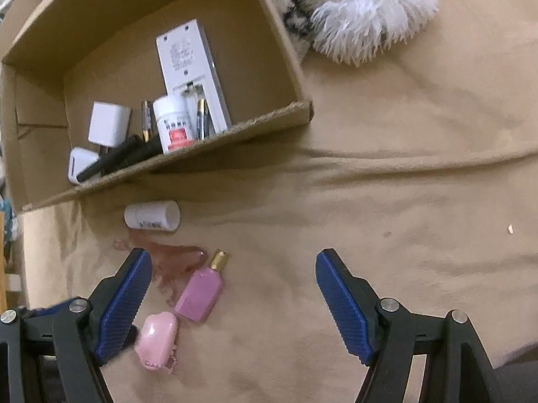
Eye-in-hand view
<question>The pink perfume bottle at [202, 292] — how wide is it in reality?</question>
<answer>That'd be about 2.6 cm.</answer>
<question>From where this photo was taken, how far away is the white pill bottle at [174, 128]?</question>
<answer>Estimated at 19.2 cm.</answer>
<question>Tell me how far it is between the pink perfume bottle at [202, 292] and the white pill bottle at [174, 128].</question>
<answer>It comes to 12.7 cm.</answer>
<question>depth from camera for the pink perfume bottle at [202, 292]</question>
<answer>About 19.1 cm from the camera.</answer>
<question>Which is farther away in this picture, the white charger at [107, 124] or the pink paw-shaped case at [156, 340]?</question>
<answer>The white charger is further away.</answer>
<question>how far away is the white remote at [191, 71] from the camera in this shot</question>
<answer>I'd say 21.1 cm.</answer>
